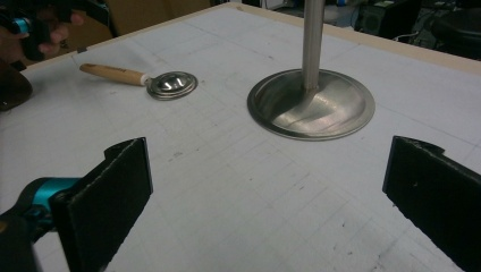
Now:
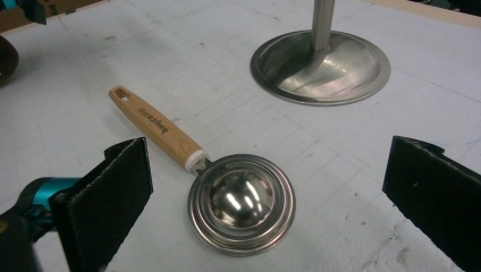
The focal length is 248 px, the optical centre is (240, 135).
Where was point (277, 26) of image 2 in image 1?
[272, 65]
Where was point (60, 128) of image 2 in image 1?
[70, 162]
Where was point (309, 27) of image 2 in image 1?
[300, 66]
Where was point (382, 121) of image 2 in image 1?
[368, 155]
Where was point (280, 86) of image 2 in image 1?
[274, 122]
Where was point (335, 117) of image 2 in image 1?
[324, 151]
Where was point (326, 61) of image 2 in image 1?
[316, 99]
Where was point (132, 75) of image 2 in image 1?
[138, 111]
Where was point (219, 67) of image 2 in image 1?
[218, 103]
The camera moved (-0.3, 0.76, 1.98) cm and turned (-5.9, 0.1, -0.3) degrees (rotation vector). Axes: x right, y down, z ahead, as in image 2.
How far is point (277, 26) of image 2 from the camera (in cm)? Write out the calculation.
Same point in image 1: (272, 65)
Lens distortion: small
Corrected for the turn = (272, 65) rotated by (5.9, -0.1, 0.3) degrees = (273, 37)
Disparity in y = 37 - 26 = 11 px
Pixels from centre = 37 - 135 = -98 px
Depth = (focal length * move down - pixels from centre * move ahead) / disparity = (248 * 0.76 - (-98) * 1.98) / 11 = (188.48 - (-194.04)) / 11 = 382.52 / 11 = 34.8 cm
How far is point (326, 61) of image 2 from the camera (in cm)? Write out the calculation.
Same point in image 1: (316, 99)
Lens distortion: small
Corrected for the turn = (316, 99) rotated by (5.9, -0.1, 0.3) degrees = (317, 73)
Disparity in y = 73 - 61 = 12 px
Pixels from centre = 73 - 135 = -62 px
Depth = (focal length * move down - pixels from centre * move ahead) / disparity = (248 * 0.76 - (-62) * 1.98) / 12 = (188.48 - (-122.76)) / 12 = 311.24 / 12 = 25.9 cm
